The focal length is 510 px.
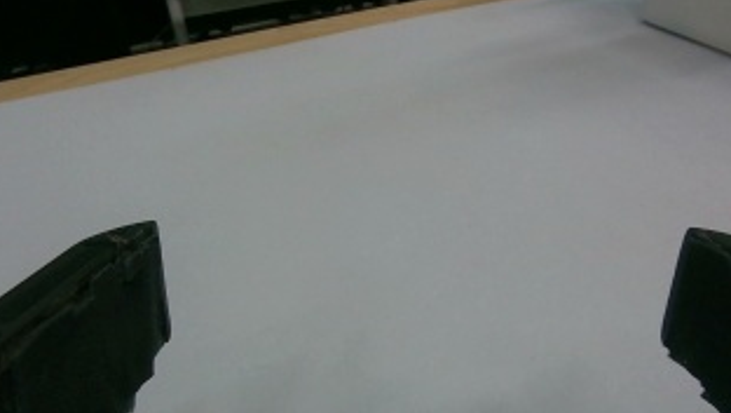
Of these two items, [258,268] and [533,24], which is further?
[533,24]

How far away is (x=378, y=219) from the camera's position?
250 millimetres

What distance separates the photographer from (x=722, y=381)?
0.258ft

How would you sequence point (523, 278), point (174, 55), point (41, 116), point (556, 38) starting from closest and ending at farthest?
point (523, 278), point (41, 116), point (556, 38), point (174, 55)

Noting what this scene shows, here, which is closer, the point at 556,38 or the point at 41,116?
the point at 41,116

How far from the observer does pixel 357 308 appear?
206 mm

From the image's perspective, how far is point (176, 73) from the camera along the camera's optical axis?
0.389 m

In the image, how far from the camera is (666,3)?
16.80 inches

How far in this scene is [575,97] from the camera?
1.144 feet

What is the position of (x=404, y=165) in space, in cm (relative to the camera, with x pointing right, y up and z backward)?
(2.2, 2.3, -28.6)

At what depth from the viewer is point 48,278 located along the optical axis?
6.9 cm

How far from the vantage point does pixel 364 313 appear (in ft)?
0.670

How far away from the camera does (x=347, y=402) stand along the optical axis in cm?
17.4

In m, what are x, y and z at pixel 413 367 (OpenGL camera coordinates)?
(0.018, -0.059, -0.184)

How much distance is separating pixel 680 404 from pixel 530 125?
7.50 inches

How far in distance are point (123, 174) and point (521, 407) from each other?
23.5cm

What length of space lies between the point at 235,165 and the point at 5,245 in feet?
0.382

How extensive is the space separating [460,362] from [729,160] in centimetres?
21.4

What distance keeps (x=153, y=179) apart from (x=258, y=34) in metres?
0.275

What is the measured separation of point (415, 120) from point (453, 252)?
121 millimetres

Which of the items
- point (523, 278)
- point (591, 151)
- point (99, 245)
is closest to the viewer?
point (99, 245)

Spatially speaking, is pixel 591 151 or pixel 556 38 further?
pixel 556 38

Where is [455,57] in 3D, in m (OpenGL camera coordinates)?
(0.071, 0.117, -0.404)
